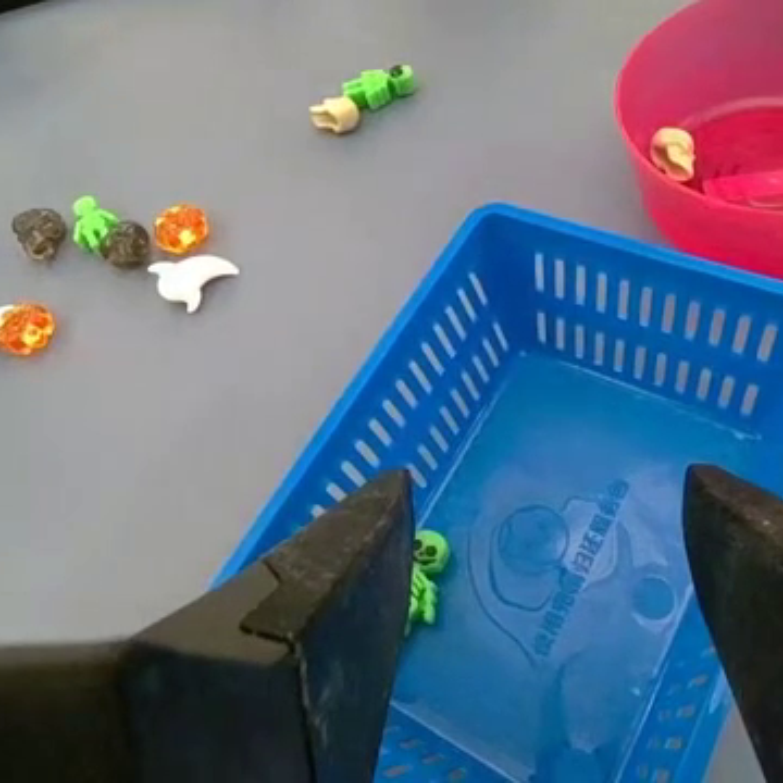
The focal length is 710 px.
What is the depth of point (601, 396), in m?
0.238
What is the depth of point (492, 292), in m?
0.228
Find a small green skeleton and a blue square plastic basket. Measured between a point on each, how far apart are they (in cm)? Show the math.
Small green skeleton: pixel (431, 547), depth ≈ 21.1 cm
Blue square plastic basket: pixel (592, 362), depth ≈ 24.0 cm
Offset across the image ≈ 7.7 cm
Depth offset = 24.0 - 21.1 = 2.9 cm
Distance = √(offset across the image² + depth offset²) = √(7.7² + 2.9²) = 8.2 cm
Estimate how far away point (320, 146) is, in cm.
33.7
